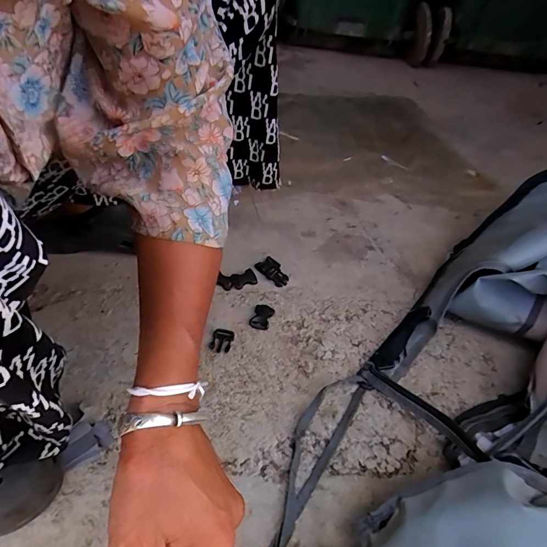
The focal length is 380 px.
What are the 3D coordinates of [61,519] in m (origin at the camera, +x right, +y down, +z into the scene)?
(-0.196, 0.228, 0.348)

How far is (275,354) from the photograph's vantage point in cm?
47.6

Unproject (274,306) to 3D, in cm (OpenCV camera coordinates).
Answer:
(0.1, 4.6, 52.6)

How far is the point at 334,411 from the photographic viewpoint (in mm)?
432

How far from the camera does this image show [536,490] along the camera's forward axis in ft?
0.976

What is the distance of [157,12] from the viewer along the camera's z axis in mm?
226

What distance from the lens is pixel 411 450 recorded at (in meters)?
0.412

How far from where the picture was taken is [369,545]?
320 millimetres

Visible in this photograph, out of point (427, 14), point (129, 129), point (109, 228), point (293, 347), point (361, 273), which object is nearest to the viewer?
point (129, 129)

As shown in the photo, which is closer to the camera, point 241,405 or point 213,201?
point 213,201

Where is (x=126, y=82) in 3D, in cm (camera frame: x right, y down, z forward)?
(-10.1, -13.2, 25.8)

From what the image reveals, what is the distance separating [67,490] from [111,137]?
326 mm

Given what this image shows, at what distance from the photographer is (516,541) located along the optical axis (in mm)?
260

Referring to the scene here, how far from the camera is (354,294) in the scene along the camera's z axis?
562mm

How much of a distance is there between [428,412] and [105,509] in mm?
334

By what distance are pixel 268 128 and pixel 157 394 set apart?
0.361m

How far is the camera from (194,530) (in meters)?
0.204

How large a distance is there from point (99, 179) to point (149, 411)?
19.2cm

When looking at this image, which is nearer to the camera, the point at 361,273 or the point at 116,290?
the point at 116,290

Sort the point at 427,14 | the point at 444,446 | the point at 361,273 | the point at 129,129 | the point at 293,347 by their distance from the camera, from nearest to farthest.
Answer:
the point at 129,129, the point at 444,446, the point at 293,347, the point at 361,273, the point at 427,14

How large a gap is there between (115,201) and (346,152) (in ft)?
1.721

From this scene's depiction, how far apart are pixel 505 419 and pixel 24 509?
1.593ft

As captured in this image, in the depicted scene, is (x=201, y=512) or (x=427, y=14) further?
(x=427, y=14)
